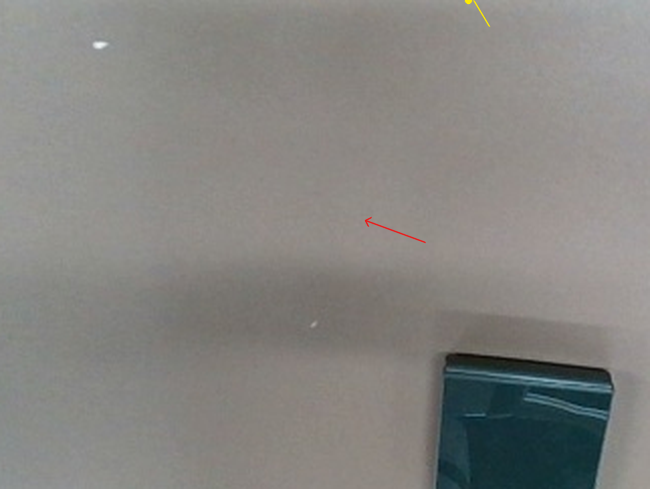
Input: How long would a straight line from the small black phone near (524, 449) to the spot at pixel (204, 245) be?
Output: Looks like 162 mm.
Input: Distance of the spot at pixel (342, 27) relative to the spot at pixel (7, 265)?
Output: The distance is about 184 mm.
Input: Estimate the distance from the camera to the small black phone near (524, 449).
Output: Close to 324 mm.
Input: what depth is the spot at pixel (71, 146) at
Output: Roughly 340 mm from the viewpoint.
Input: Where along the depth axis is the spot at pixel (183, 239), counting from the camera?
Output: The camera is 342 mm from the spot at pixel (183, 239).
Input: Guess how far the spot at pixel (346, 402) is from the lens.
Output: 352 mm, roughly.
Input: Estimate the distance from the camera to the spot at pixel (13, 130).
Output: Somewhere near 343 mm.
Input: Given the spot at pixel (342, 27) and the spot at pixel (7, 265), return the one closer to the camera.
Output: Pretty sure it's the spot at pixel (342, 27).
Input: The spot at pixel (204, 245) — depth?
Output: Roughly 341 mm.
